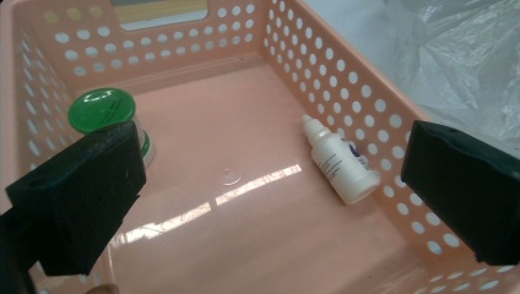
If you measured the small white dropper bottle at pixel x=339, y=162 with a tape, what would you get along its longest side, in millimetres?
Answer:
That's around 80 mm.
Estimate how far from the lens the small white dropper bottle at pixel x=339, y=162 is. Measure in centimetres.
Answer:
The small white dropper bottle at pixel x=339, y=162 sits about 19.9 cm away.
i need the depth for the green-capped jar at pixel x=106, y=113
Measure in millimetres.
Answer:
Maybe 170 mm.
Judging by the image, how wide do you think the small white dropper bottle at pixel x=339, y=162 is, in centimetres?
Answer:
2.9 cm
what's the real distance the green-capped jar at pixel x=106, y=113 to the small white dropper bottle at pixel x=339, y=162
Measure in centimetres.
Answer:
16.4 cm or so.
